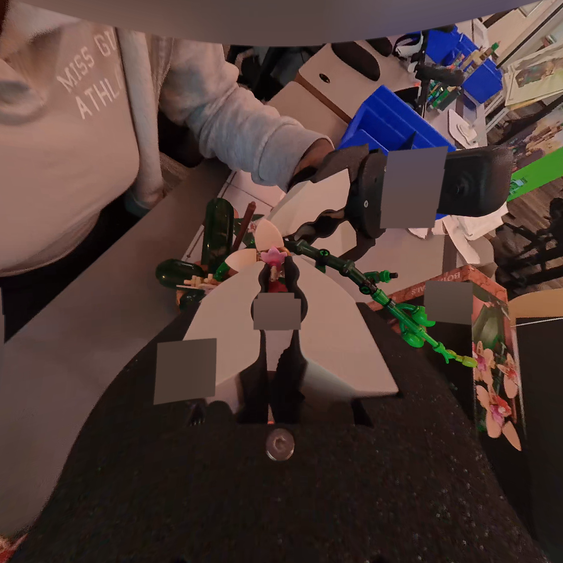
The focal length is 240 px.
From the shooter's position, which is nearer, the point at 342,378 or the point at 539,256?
the point at 342,378

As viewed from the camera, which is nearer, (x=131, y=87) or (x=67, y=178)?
(x=67, y=178)

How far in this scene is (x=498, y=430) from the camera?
19.5 cm

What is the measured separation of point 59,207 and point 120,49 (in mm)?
159

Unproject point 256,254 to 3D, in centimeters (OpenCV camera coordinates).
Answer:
(-1.5, -1.6, 13.7)

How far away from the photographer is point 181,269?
0.23m

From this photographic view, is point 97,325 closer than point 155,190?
Yes

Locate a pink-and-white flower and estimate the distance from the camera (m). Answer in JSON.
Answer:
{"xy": [268, 243], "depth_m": 0.135}

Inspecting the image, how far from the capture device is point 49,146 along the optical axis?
0.620 feet

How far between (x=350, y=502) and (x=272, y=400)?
0.29 meters

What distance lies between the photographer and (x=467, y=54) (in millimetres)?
1235

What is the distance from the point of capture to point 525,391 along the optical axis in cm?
26.1

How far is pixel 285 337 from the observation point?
0.35 meters

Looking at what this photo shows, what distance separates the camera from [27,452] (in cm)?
21.5

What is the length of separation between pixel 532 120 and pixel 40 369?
1.95 metres

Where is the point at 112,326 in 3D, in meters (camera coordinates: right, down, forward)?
(-0.197, 0.052, 0.275)

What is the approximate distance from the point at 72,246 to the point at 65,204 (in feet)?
0.47

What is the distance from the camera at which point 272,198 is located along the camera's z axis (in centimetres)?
43.6
